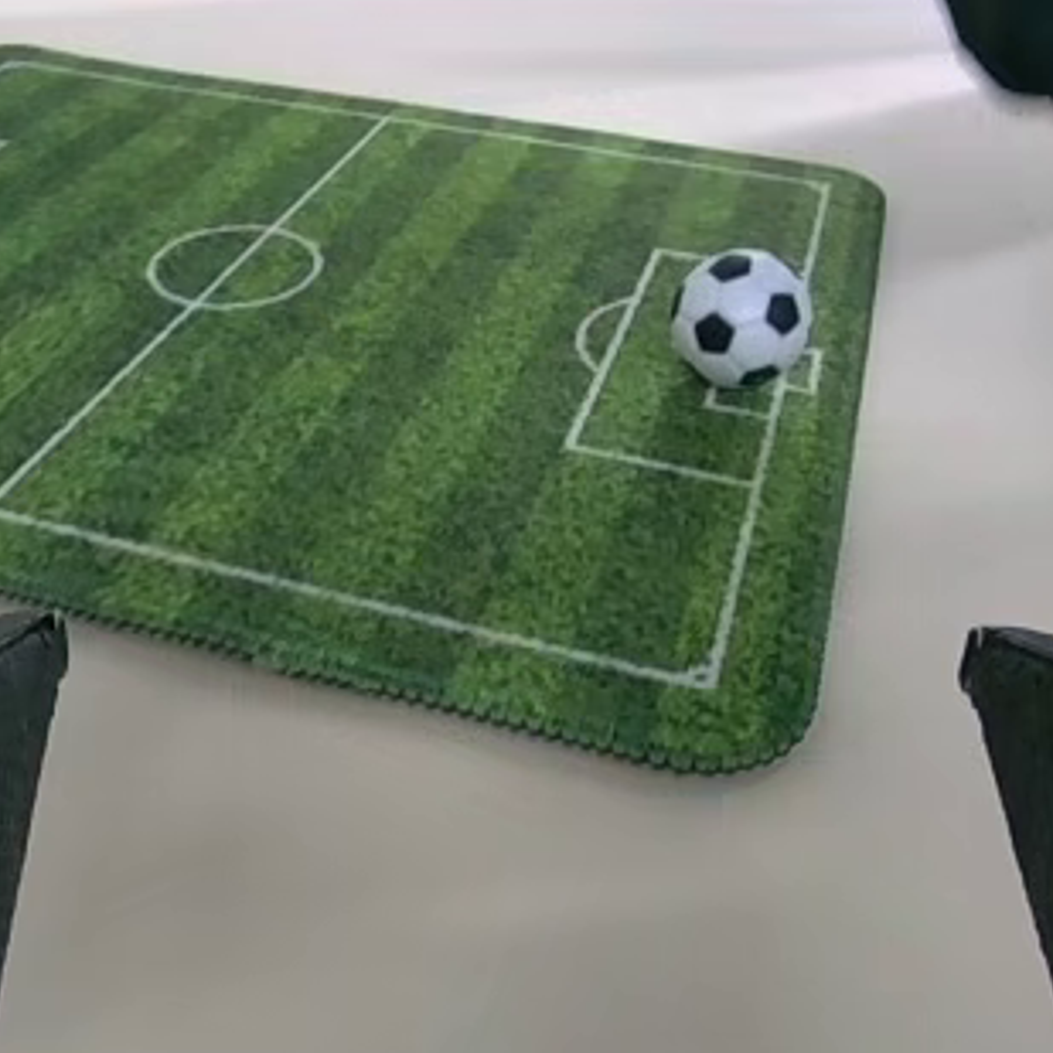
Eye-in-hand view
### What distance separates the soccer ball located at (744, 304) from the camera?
The camera is separated from the soccer ball located at (744, 304) by 22.1 centimeters.

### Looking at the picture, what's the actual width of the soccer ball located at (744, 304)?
Width-wise, the soccer ball located at (744, 304) comes in at 2.3 centimeters.

